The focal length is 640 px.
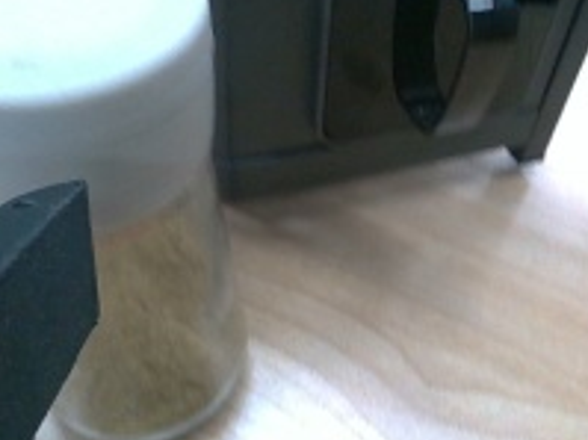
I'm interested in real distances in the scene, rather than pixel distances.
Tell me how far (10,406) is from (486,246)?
182 mm

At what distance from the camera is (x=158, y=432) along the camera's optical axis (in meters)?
0.169

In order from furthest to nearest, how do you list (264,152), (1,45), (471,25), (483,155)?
1. (483,155)
2. (264,152)
3. (471,25)
4. (1,45)

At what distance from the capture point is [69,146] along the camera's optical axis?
96mm

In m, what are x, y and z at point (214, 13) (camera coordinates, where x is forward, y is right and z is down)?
(0.163, -0.021, -0.054)

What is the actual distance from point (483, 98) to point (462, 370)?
0.080 metres

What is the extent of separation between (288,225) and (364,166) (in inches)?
1.36

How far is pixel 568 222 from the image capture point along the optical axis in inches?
9.20

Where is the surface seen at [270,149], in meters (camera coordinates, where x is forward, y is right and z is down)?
(0.200, -0.007, -0.022)

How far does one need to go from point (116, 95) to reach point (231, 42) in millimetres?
81

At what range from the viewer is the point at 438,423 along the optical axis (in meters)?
0.184

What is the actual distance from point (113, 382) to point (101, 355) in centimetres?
1.1

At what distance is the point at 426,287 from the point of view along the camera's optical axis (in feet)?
0.701

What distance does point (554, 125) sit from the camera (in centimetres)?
23.4

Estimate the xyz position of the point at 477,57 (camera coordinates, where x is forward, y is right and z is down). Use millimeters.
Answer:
(162, 47, -42)

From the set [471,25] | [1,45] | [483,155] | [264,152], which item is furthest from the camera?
[483,155]

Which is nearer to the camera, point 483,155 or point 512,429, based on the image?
point 512,429

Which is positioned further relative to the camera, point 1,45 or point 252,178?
point 252,178

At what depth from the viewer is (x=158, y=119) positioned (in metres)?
0.100

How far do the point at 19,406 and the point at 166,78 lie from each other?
4.9 cm

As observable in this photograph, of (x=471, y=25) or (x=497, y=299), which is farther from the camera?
(x=497, y=299)

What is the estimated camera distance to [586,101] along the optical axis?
279mm

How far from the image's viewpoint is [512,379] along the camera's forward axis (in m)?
0.193
